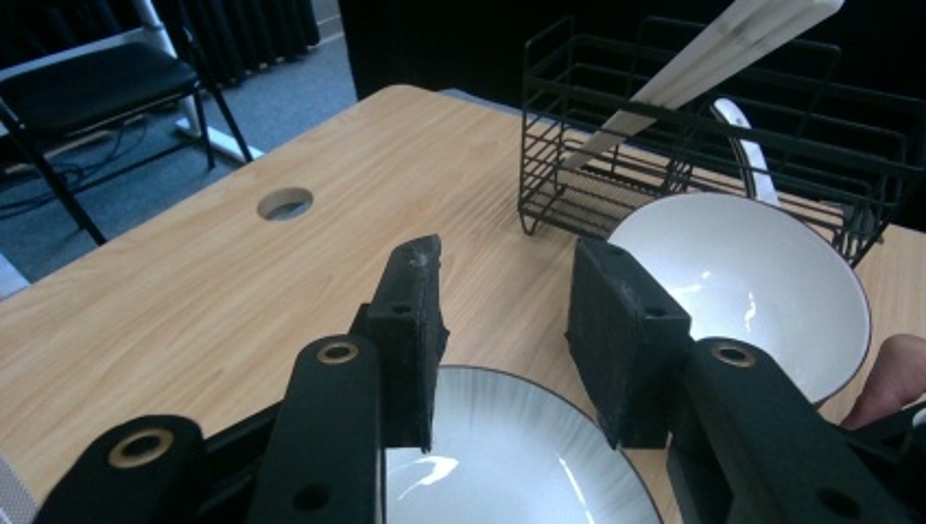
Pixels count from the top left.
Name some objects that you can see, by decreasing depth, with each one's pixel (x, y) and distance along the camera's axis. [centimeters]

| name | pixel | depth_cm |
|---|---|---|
| black folding chair | [73, 97] | 105.3 |
| white plate | [505, 448] | 23.9 |

